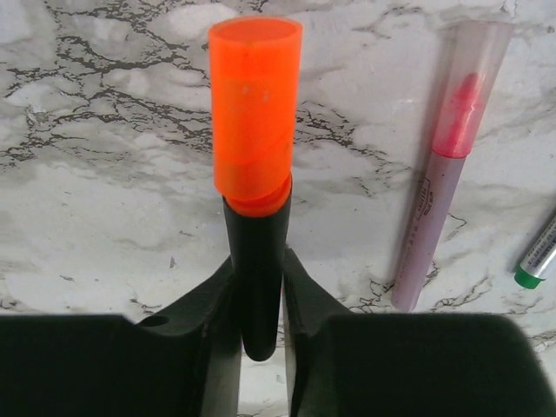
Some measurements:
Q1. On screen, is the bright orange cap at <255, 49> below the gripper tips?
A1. no

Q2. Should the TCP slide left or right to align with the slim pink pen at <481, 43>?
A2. right

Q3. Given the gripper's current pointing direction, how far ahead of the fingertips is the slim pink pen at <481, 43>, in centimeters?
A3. 2.2 cm

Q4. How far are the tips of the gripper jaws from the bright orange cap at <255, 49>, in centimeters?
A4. 10.6 cm

